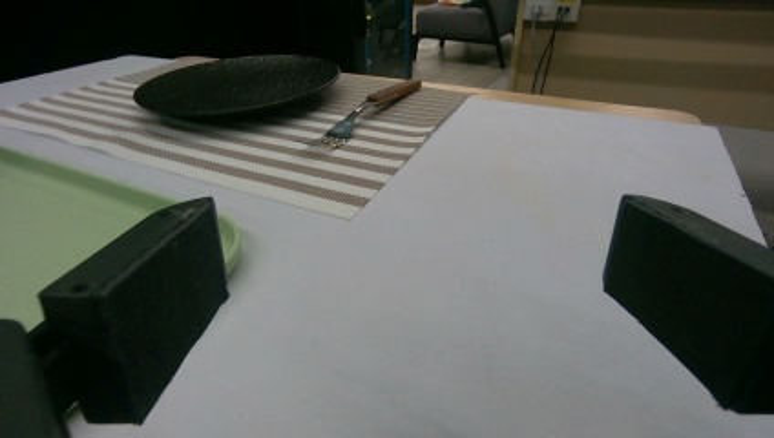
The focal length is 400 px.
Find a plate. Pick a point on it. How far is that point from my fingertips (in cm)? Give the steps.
Where the fingertips would meet: pixel (417, 242), depth: about 11.2 cm
Plate: pixel (236, 84), depth: about 44.7 cm
Forward = object depth - fingertip depth = 44.7 - 11.2 = 33.5 cm
Right of the fingertips: about -17.9 cm
Down from the fingertips: about -15.8 cm
Distance = sqrt(forward^2 + right^2 + down^2) = sqrt(33.5^2 + (-17.9)^2 + (-15.8)^2) = 41.1 cm
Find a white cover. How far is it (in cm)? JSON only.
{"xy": [512, 210], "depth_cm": 24.2}
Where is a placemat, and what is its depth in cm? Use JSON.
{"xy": [274, 156], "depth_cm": 31.6}
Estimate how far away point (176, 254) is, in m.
0.071
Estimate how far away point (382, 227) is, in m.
0.233
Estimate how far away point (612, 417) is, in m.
0.136
